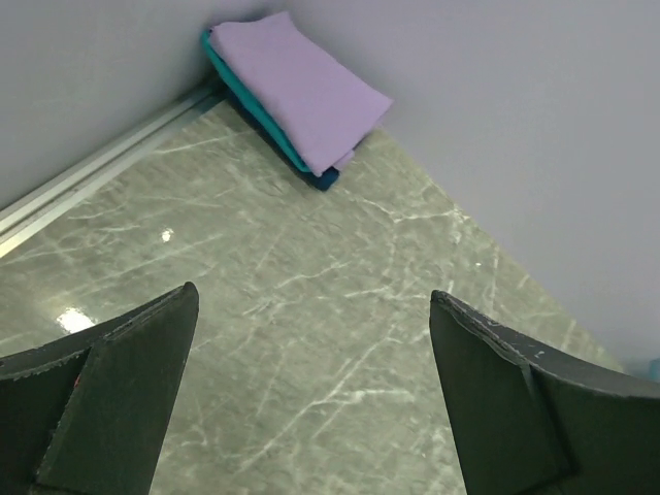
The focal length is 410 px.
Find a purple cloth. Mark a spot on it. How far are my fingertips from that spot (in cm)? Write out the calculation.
Where the fingertips would meet: pixel (312, 298), depth ~ 14.9 cm
Purple cloth: pixel (324, 107), depth ~ 57.9 cm
Forward = object depth - fingertip depth = 57.9 - 14.9 = 43.0 cm
Right of the fingertips ~ 0.0 cm
Down from the fingertips ~ -22.2 cm
Total distance = sqrt(forward**2 + right**2 + down**2) = sqrt(43.0**2 + 0.0**2 + (-22.2)**2) = 48.4 cm
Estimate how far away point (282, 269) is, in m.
0.522
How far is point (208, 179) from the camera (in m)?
0.518
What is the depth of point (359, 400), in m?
0.505
